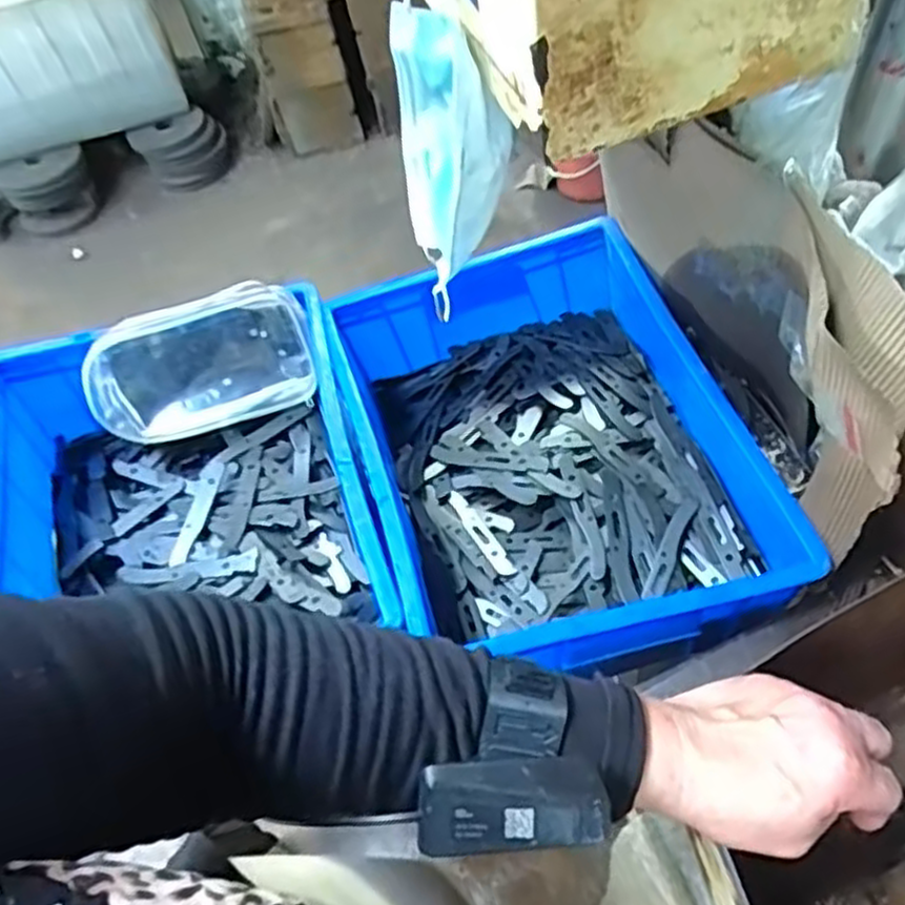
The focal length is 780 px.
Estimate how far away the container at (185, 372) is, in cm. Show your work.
Edge pixels: (87, 400), (308, 331)
True size: about 21.8 cm
Apparent size = sqrt((308 - 87)^2 + (400 - 331)^2) = 232 px
Distance = focal length * true size / apparent size = 780 * 21.8 / 232 = 73.3 cm
